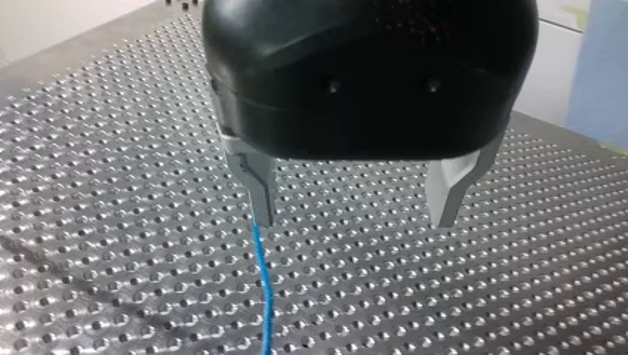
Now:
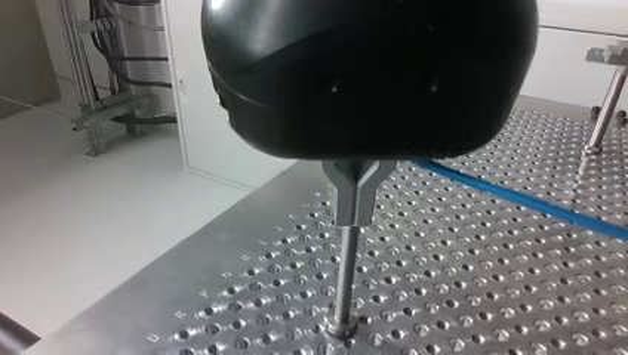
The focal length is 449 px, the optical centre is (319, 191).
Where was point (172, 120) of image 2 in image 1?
out of view
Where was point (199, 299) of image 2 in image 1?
out of view
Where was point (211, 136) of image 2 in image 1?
[26, 29]
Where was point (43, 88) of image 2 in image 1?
out of view
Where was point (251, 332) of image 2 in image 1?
out of view
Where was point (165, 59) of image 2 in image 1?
out of view
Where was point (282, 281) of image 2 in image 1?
out of view
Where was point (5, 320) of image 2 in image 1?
out of view
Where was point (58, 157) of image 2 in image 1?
out of view
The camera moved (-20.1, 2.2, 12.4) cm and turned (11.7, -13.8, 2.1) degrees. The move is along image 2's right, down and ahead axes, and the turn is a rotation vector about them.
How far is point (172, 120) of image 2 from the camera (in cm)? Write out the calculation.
Same point in image 1: out of view, so can't triangulate
Depth ≈ 198.7 cm
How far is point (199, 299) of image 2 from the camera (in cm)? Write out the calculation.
Same point in image 1: out of view, so can't triangulate
Depth ≈ 27.1 cm
